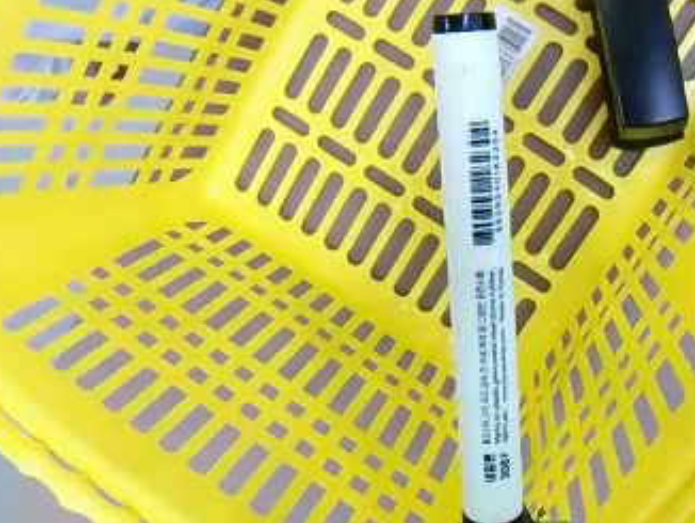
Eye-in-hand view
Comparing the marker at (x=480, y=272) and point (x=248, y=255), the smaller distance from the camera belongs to the marker at (x=480, y=272).
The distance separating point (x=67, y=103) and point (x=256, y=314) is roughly 12.0 cm.
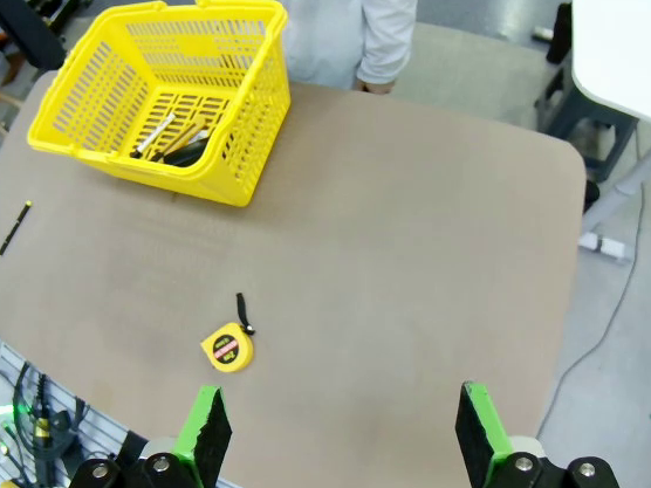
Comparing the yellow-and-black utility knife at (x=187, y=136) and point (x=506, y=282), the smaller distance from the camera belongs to point (x=506, y=282).
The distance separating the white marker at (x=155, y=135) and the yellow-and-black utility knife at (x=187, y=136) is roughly 6.0 cm.
